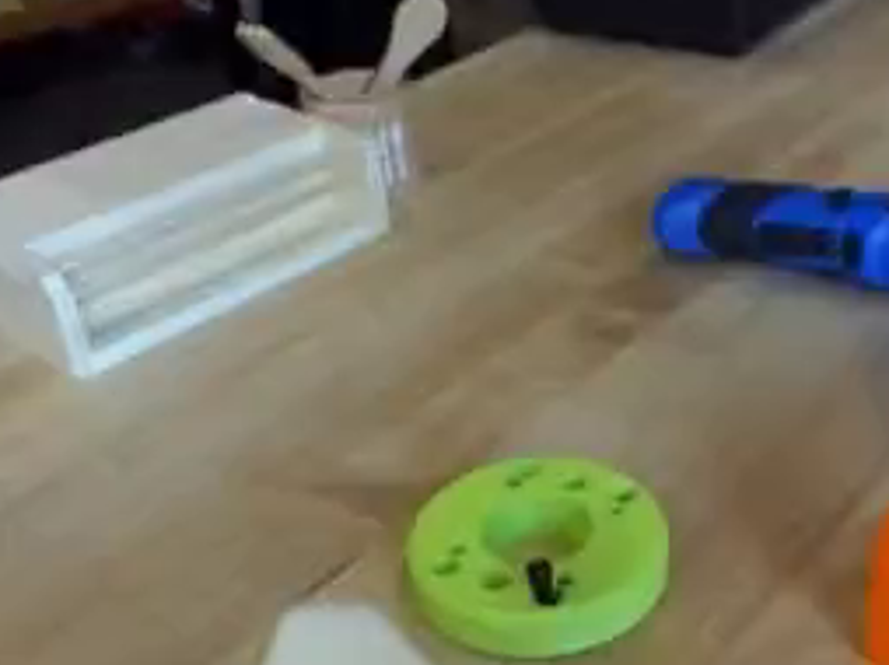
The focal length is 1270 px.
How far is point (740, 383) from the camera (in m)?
0.536
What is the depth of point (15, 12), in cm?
139.5
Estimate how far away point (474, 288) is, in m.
0.615
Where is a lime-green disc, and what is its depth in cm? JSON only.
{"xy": [537, 540], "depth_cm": 44.7}
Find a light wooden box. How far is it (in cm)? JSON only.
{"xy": [134, 236], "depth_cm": 58.0}
